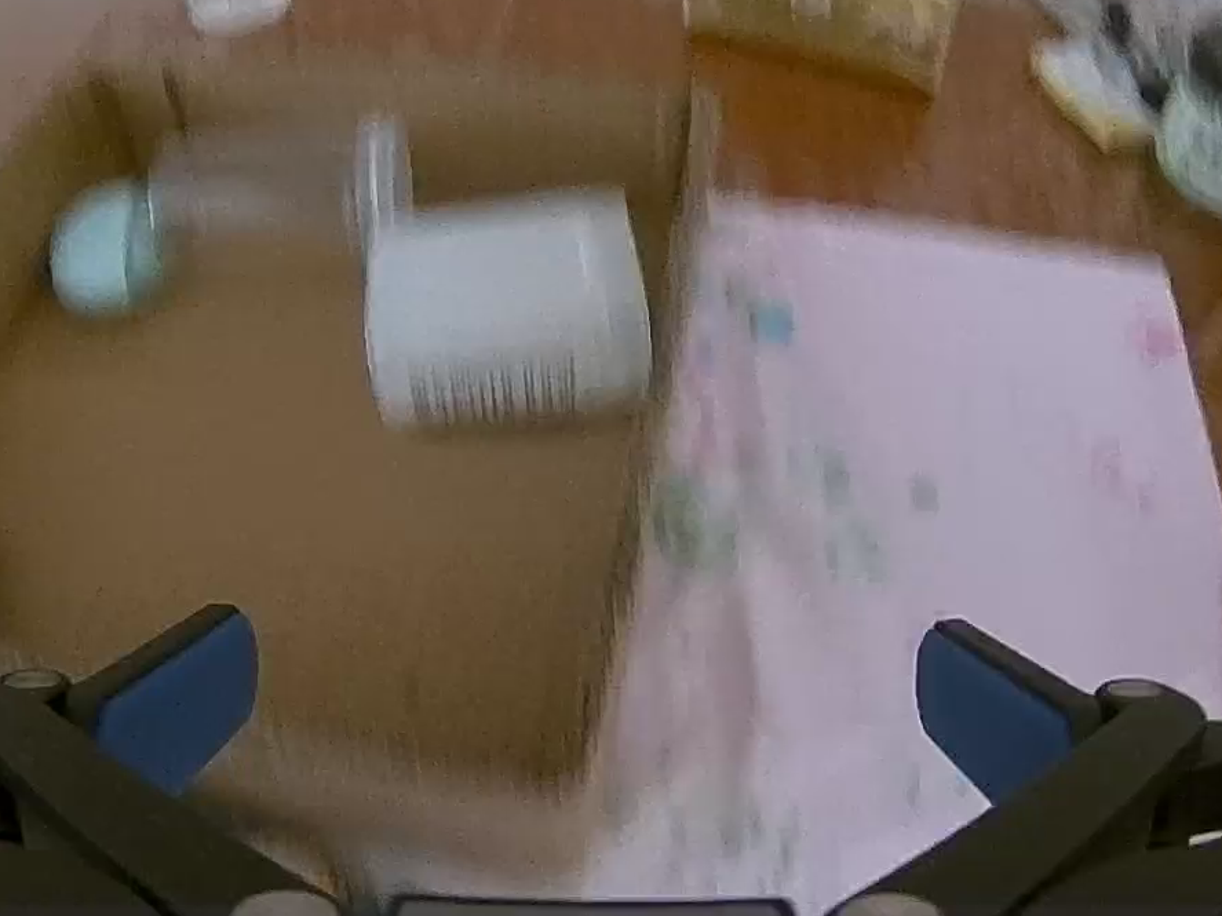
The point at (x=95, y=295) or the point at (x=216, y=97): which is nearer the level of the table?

the point at (x=95, y=295)

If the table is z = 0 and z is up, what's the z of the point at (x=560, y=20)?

approximately 0.0 centimetres

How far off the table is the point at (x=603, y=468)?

approximately 1.9 centimetres

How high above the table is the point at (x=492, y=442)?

approximately 1.7 centimetres

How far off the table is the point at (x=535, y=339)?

approximately 4.9 centimetres

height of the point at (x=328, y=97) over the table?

approximately 5.6 centimetres

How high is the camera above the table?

approximately 26.9 centimetres

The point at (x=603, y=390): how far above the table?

approximately 3.1 centimetres

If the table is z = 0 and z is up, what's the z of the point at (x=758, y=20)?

approximately 1.6 centimetres

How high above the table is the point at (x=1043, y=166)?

approximately 0.0 centimetres

